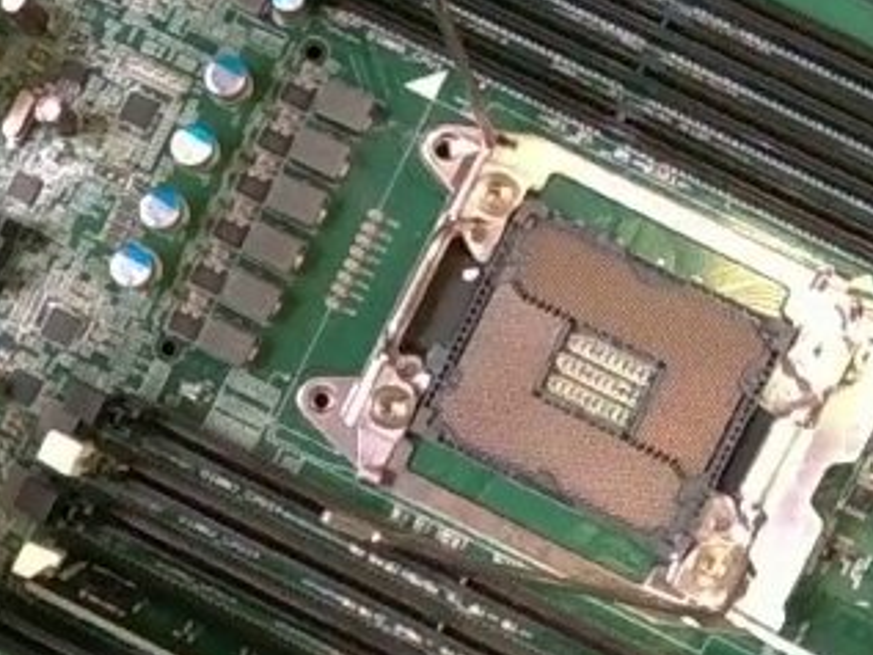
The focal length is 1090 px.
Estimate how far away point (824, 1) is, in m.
0.21
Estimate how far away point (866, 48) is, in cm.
21.0
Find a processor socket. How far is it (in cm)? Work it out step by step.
Location: (601, 381)
Endpoints: (467, 315), (735, 444)
Apparent size = √((735 − 467)² + (444 − 315)²) = 297 px
Physical size ≈ 5.8 cm
Depth = focal length × physical size / apparent size = 1090 × 5.8 / 297 = 21.3 cm
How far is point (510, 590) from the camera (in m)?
0.21
